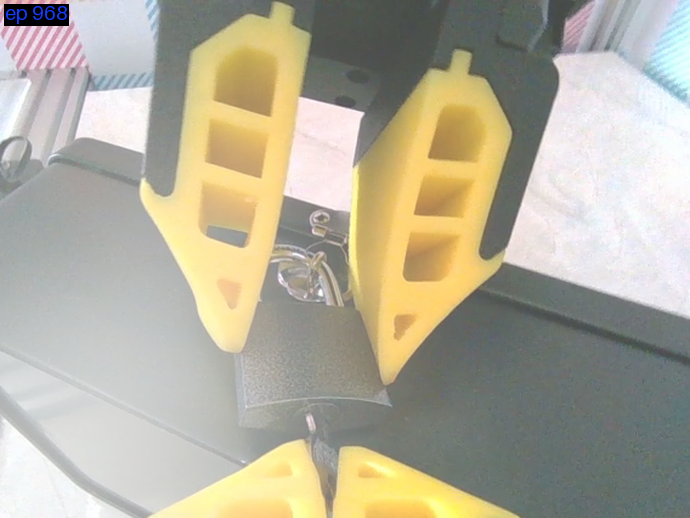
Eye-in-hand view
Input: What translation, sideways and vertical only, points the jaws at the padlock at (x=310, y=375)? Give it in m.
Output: 0.004 left, 0.015 up
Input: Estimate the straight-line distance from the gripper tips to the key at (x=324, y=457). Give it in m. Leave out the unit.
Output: 0.010
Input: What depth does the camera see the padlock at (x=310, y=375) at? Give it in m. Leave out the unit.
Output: 0.097
